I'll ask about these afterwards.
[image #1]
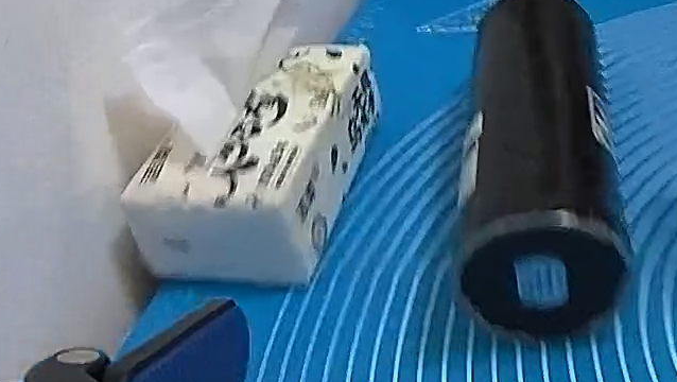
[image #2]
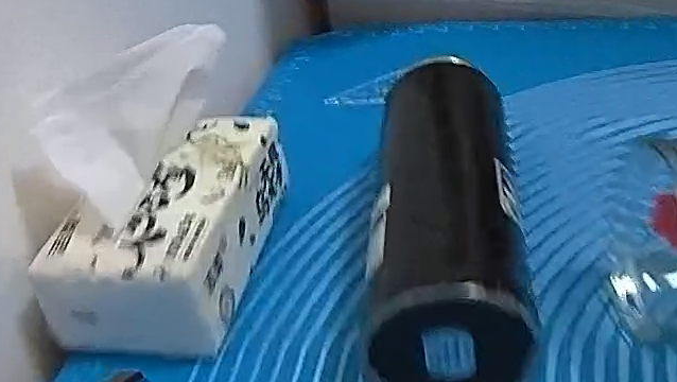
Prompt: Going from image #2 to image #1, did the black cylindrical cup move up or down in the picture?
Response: up

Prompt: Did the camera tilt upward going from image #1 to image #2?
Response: yes

